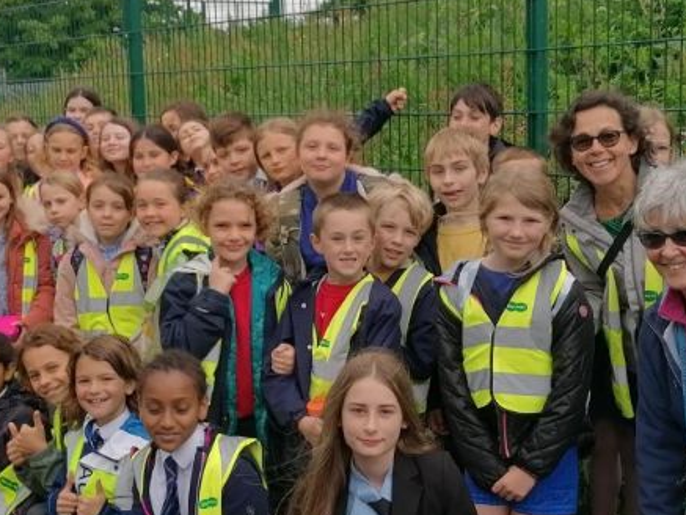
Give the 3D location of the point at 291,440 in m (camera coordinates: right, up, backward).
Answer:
(-0.18, -0.65, -4.04)

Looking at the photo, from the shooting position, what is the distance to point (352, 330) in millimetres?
3798

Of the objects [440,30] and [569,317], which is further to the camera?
[440,30]

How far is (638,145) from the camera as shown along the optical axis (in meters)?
3.90

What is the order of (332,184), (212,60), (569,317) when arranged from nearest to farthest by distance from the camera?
(569,317) → (332,184) → (212,60)

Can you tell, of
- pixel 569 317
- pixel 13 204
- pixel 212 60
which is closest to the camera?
pixel 569 317

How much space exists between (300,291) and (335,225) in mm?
334

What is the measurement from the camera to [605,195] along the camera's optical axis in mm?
3952

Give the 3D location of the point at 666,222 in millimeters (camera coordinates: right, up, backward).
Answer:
(856, 94, -3048)

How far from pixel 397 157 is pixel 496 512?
2.43 meters

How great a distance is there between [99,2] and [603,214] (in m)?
4.80

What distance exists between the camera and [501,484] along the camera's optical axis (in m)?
3.57

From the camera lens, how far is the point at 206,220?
4.21 meters

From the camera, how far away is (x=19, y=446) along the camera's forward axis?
445 centimetres

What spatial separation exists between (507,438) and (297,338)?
81 centimetres

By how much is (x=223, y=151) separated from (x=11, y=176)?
105 cm

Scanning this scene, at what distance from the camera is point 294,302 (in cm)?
398

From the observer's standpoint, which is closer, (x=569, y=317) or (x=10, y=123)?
(x=569, y=317)

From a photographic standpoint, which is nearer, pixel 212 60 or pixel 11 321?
pixel 11 321

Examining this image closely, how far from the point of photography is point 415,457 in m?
3.35

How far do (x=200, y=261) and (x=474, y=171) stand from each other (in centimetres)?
111

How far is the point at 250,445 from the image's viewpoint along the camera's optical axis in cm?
364

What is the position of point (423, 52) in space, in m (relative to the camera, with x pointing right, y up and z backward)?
(0.37, 0.95, -5.33)
